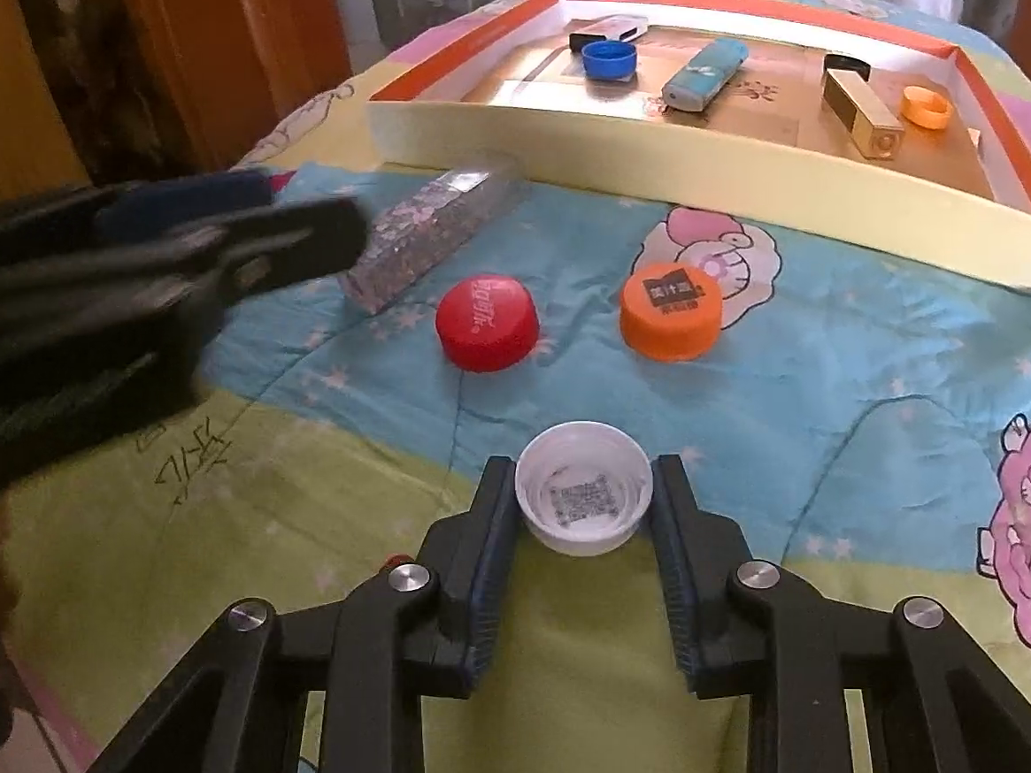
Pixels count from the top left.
### With only the camera's flash as light, would the small orange cap at pixel x=927, y=109 receive less flash light than the red cap at pixel x=486, y=321?
yes

### If a point cloud filter discards everything nearer than a cutoff distance, which of the small orange cap at pixel x=927, y=109 or the red cap at pixel x=486, y=321 could survive while the other is cut?
the small orange cap

### If a reach ended at the small orange cap at pixel x=927, y=109 instead of the red cap at pixel x=486, y=321, which way must the arm go to fix it, right or left?
left

### If a flash went off at the camera, which object would its light reach first, the upturned white cap at pixel x=583, y=505 or the blue cap at pixel x=610, y=60?
the upturned white cap

### Passing an item from the spot of the red cap at pixel x=486, y=321 to the spot of the small orange cap at pixel x=927, y=109, which image direction does it move: right or left?
right

### To approach the wooden block at pixel x=860, y=111 from the side facing the upturned white cap at pixel x=583, y=505, do I come in from the right or left, in the camera view?
left

